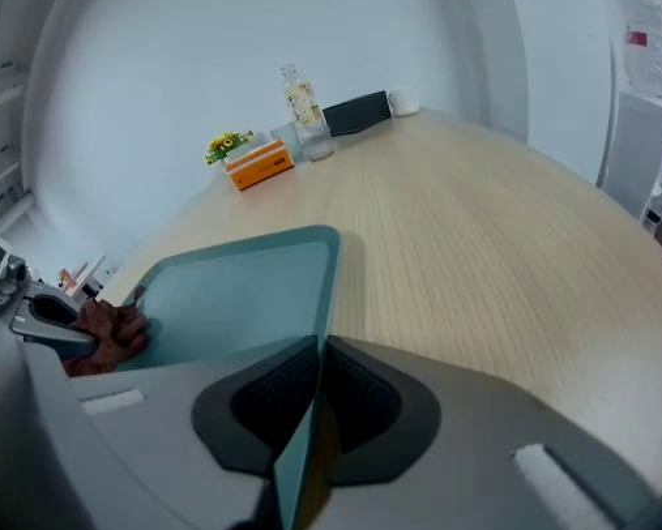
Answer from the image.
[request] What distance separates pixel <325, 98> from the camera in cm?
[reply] Close to 62.2 cm.
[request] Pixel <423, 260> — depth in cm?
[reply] Maybe 13.8 cm.
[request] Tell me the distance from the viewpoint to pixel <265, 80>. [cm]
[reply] 57.1 cm from the camera.
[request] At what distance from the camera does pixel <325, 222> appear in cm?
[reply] That's 21.8 cm.
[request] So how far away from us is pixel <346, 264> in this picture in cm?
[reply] About 16.2 cm.
